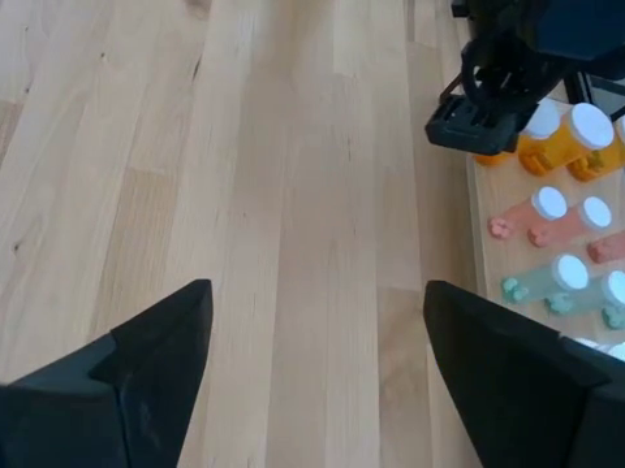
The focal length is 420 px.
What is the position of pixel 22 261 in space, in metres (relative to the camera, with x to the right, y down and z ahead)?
(-0.219, 0.021, 0.302)

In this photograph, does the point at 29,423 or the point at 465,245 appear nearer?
the point at 29,423

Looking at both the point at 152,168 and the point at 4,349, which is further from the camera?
the point at 152,168

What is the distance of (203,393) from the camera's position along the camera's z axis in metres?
0.314

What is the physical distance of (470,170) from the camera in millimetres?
432

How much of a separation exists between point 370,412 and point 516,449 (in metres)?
0.295

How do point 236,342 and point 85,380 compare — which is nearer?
point 85,380

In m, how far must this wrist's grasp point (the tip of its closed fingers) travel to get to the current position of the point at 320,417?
0.260

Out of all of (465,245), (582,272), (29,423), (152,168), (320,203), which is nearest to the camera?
(29,423)

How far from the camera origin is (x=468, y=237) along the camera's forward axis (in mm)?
450

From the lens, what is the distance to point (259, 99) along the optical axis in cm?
42.7

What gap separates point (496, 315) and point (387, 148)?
1.272 feet

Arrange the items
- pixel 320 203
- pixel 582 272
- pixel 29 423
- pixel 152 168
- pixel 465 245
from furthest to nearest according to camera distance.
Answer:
1. pixel 465 245
2. pixel 320 203
3. pixel 152 168
4. pixel 582 272
5. pixel 29 423

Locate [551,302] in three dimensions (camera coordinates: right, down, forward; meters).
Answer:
(0.205, 0.059, 0.384)

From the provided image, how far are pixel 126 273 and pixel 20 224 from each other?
9.0 cm

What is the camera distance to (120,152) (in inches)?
14.07

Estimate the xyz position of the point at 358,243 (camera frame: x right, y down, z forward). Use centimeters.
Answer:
(4.2, 0.9, 40.5)

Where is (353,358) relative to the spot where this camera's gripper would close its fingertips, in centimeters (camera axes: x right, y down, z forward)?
(3.3, 8.6, 25.3)

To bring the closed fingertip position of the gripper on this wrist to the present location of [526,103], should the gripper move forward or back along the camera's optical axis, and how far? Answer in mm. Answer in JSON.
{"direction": "forward", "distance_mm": 195}

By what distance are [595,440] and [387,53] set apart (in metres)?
0.514

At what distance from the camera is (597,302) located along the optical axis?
0.352 m

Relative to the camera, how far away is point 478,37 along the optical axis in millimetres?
305

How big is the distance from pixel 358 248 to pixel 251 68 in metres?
0.217

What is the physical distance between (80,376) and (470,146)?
0.301 meters

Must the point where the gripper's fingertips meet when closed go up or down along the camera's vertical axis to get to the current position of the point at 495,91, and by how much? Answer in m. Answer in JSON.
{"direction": "up", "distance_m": 0.120}

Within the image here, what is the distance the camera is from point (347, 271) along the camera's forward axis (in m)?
0.391

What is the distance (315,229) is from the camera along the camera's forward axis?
0.395 m
